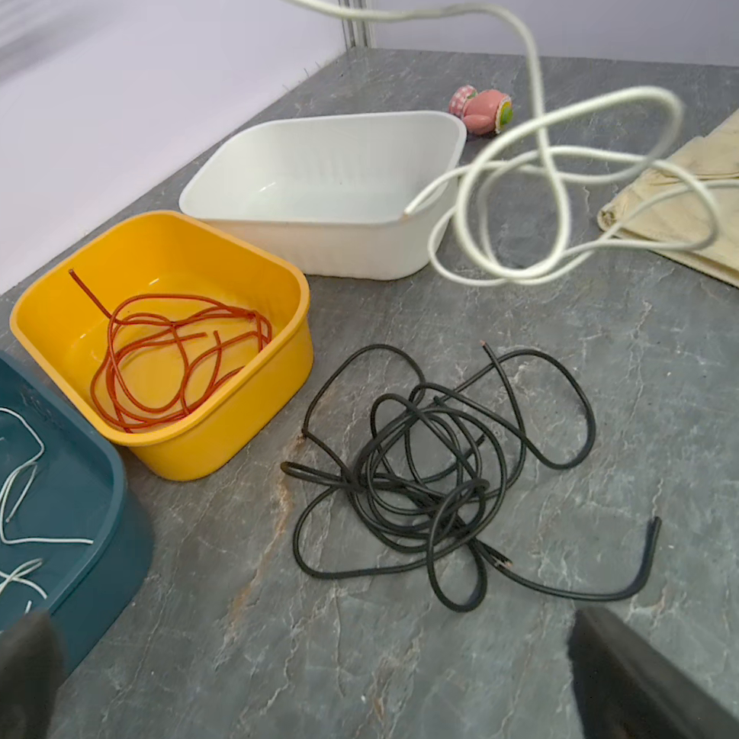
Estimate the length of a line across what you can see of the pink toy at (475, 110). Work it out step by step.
Real span ≈ 6.4 cm
Edge pixels: (449, 106), (511, 116)
Span in pixels = √((511 - 449)² + (116 - 106)²) = 63 px
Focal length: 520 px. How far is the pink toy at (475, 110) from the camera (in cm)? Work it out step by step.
Depth = focal length · real span / span in pixels = 520 · 6.4 / 63 = 52.8 cm
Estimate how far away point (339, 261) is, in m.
0.422
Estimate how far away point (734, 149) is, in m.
0.414
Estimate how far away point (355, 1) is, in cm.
81.2
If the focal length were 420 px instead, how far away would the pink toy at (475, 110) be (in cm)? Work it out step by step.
Depth = focal length · real span / span in pixels = 420 · 6.4 / 63 = 42.7 cm
